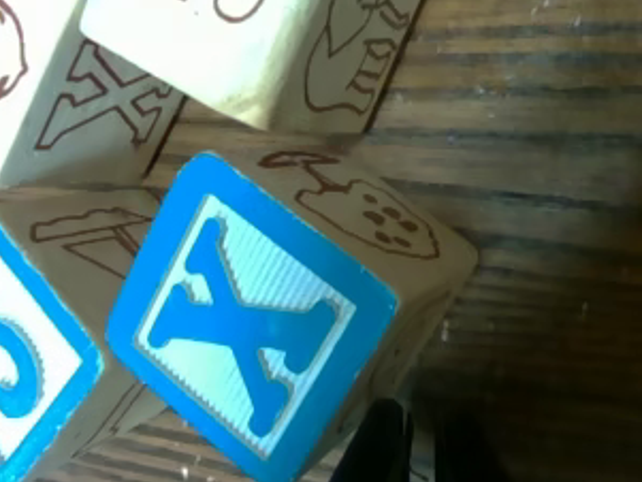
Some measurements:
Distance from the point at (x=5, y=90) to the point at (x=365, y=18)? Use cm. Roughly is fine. I'd say 5 cm.
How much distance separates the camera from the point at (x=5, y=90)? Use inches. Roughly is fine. It's 4 in away.
